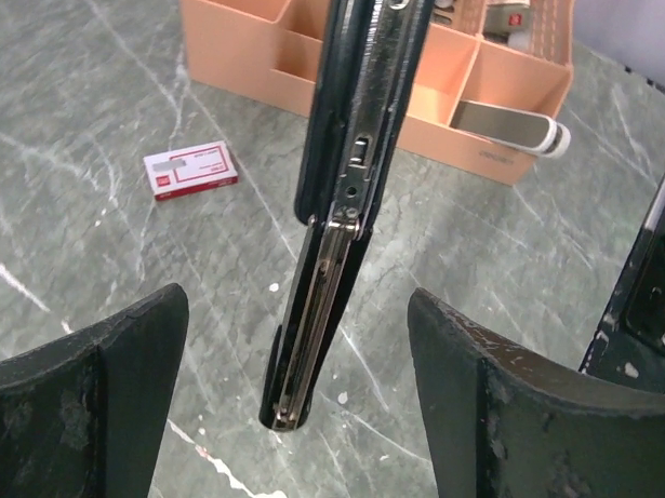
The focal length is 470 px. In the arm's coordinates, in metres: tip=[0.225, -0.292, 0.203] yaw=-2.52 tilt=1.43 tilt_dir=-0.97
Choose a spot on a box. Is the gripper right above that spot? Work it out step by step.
Box: pixel (194, 169)
Going straight down, the gripper lands at: (267, 412)
Gap right in the image ≈ -0.073 m
Gap up in the image ≈ 0.184 m
Image right, in the arm's axes = (cos(yaw), sin(yaw)) = (cos(-2.52), sin(-2.52)) = (-0.813, -0.582)
Image up, in the arm's axes = (-sin(yaw), cos(yaw)) = (0.582, -0.813)
Move = gap right × image right + gap up × image up = -0.073 × (-0.813, -0.582) + 0.184 × (0.582, -0.813) = (0.166, -0.107) m
Target = tip + move = (0.225, -0.292) + (0.166, -0.107) = (0.391, -0.399) m
Distance to move = √(0.166² + (-0.107)²) = 0.197 m
Lined up (within 0.02 m)? 0.197 ≥ 0.02, so no
